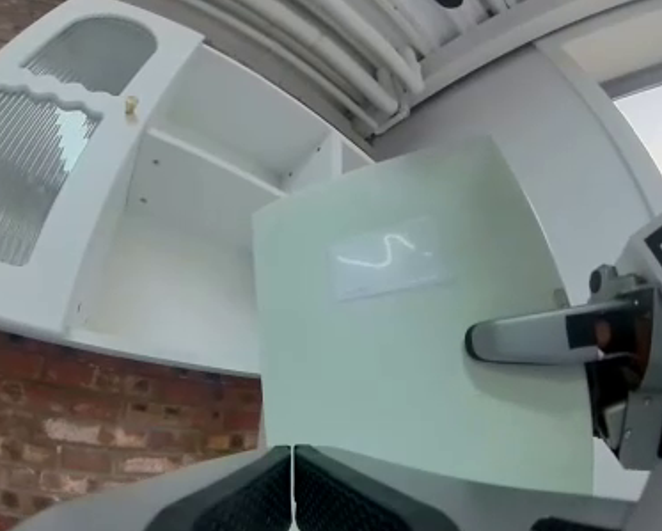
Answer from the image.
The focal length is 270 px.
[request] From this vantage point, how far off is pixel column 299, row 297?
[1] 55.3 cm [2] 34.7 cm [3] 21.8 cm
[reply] 3
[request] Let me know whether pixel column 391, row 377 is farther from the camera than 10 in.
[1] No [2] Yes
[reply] 1
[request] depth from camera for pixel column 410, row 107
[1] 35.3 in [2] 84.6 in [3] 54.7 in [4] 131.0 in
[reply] 3
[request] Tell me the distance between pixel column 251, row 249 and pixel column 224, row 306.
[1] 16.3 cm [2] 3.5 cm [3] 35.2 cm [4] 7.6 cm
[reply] 1
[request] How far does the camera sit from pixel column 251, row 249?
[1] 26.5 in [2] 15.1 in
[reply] 1
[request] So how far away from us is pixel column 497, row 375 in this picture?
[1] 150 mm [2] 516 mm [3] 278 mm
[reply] 1
